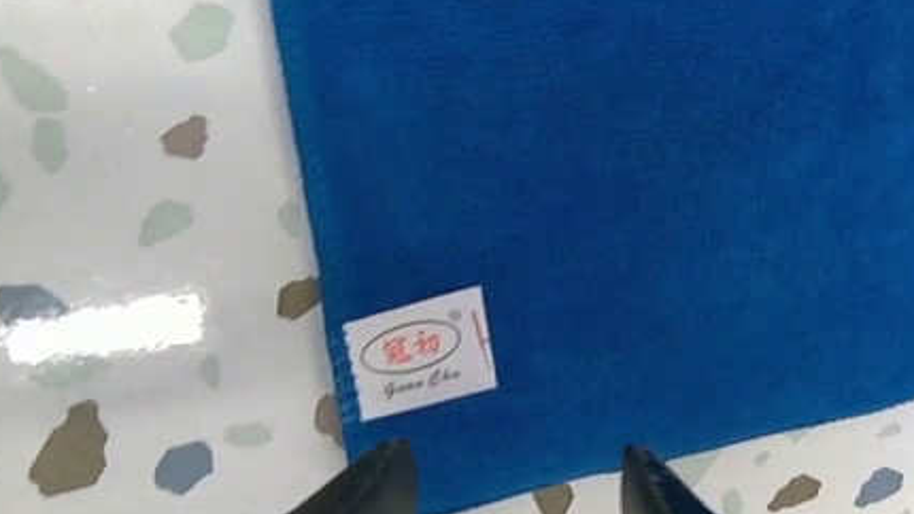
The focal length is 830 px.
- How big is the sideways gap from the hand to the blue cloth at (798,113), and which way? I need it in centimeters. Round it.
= 7 to the right
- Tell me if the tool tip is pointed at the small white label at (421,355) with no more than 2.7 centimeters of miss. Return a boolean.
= false
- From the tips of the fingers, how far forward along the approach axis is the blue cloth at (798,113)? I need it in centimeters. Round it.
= 11
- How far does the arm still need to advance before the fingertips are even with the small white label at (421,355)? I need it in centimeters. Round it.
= 5
